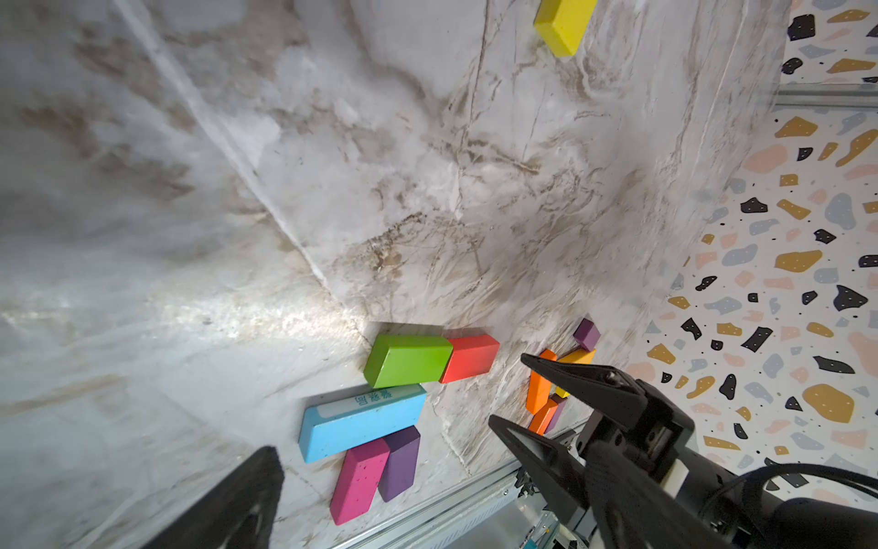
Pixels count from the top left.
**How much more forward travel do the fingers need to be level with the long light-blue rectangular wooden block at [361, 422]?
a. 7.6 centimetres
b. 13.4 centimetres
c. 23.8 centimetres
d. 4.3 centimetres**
a

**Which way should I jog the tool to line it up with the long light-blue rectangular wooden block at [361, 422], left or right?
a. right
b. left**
b

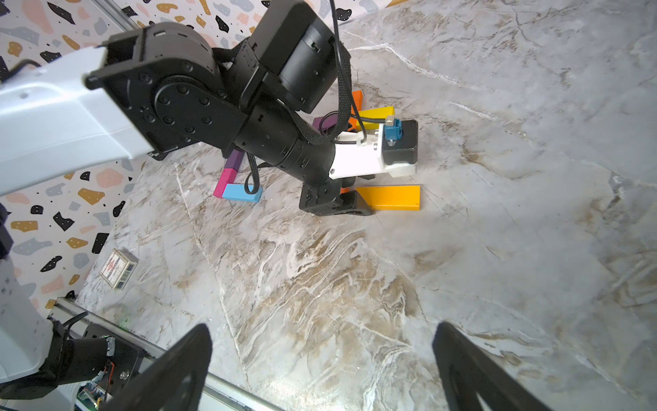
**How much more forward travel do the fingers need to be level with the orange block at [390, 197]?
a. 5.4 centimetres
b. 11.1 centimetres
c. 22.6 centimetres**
c

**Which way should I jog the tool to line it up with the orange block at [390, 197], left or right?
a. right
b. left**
a

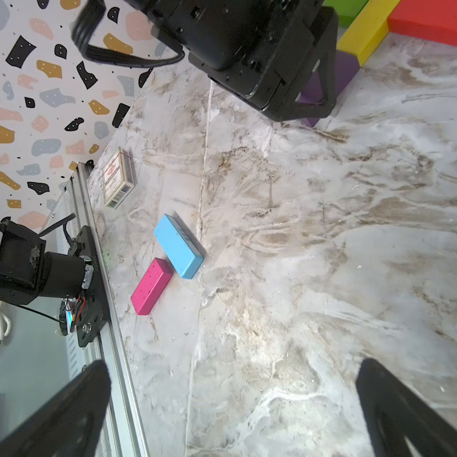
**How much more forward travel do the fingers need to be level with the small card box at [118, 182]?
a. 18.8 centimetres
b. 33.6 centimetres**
b

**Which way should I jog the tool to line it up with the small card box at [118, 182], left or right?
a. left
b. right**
a

